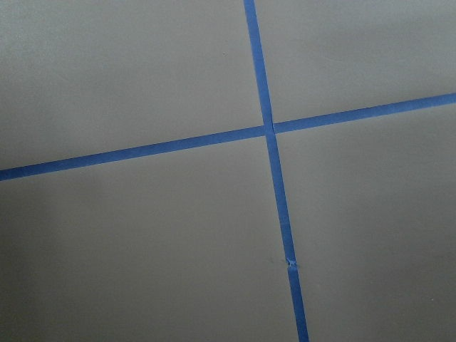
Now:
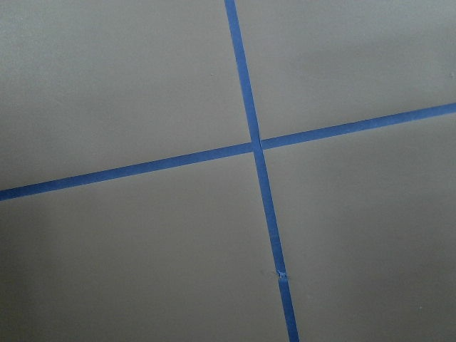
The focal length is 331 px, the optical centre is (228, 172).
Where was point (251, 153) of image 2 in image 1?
[263, 137]
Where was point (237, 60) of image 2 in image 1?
[251, 38]
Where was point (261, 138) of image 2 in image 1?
[274, 121]
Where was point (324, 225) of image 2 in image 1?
[337, 213]
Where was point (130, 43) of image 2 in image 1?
[139, 18]
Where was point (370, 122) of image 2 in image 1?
[388, 107]
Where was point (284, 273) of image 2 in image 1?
[294, 261]
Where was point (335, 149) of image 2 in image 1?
[351, 134]
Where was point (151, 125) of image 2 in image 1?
[159, 104]
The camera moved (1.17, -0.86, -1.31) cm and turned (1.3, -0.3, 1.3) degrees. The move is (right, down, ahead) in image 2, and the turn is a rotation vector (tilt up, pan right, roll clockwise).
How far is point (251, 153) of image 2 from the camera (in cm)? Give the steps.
Match in image 1: (263, 137)
Lens distortion: small
With the camera's turn undone = (263, 137) rotated by (-1.3, 0.3, -1.3) degrees = (264, 144)
Disparity in x = 264 - 251 = 13 px
Pixels from centre = 264 - 228 = 36 px
Depth = (focal length * move right - pixels from centre * move ahead) / disparity = (331 * 1.17 - 36 * (-1.31)) / 13 = (387.27 - (-47.16)) / 13 = 434.43 / 13 = 33.4 cm
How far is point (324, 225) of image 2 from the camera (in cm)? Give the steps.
Match in image 1: (337, 213)
Lens distortion: small
With the camera's turn undone = (337, 213) rotated by (-1.3, 0.3, -1.3) degrees = (340, 218)
Disparity in x = 340 - 324 = 16 px
Pixels from centre = 340 - 228 = 112 px
Depth = (focal length * move right - pixels from centre * move ahead) / disparity = (331 * 1.17 - 112 * (-1.31)) / 16 = (387.27 - (-146.72)) / 16 = 533.99 / 16 = 33.4 cm
